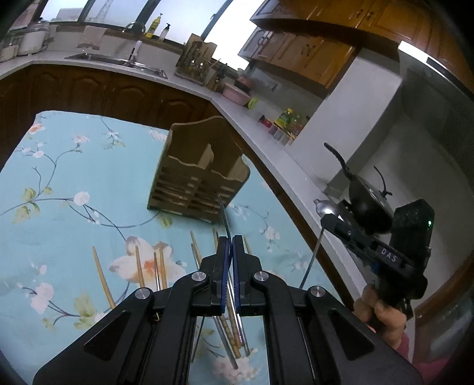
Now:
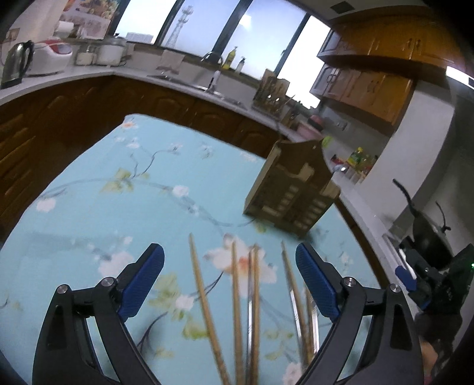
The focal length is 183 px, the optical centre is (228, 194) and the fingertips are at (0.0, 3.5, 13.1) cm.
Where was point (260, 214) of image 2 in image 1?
[164, 206]
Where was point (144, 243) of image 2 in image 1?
[56, 269]
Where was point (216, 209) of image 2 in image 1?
[117, 210]
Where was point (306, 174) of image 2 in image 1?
[206, 160]
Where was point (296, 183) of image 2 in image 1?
[195, 171]
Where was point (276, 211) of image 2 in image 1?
[180, 202]
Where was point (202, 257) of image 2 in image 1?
[108, 270]
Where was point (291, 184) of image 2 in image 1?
[189, 174]
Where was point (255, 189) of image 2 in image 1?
[152, 181]
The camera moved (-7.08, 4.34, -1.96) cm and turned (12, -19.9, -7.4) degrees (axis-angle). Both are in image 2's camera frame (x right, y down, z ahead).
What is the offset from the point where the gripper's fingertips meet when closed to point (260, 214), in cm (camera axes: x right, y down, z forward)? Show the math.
Match in image 1: (164, 206)
Lens distortion: too large to triangulate
Estimated depth ~ 34.5 cm
Right of the camera ~ 6.2 cm
Down from the camera ~ 3.8 cm
Offset = (right, down, depth) - fingertips = (6.2, 3.8, 34.5) - (0.0, 3.5, 13.1) = (6.2, 0.3, 21.4) cm
Between the fingers? no
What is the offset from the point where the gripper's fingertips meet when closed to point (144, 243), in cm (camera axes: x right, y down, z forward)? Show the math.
Match in image 1: (56, 269)
Lens distortion: too large to triangulate
Estimated depth ~ 20.9 cm
Right of the camera ~ -10.7 cm
Down from the camera ~ 6.2 cm
Offset = (right, down, depth) - fingertips = (-10.7, 6.2, 20.9) - (0.0, 3.5, 13.1) = (-10.7, 2.7, 7.8) cm
Between the fingers? no
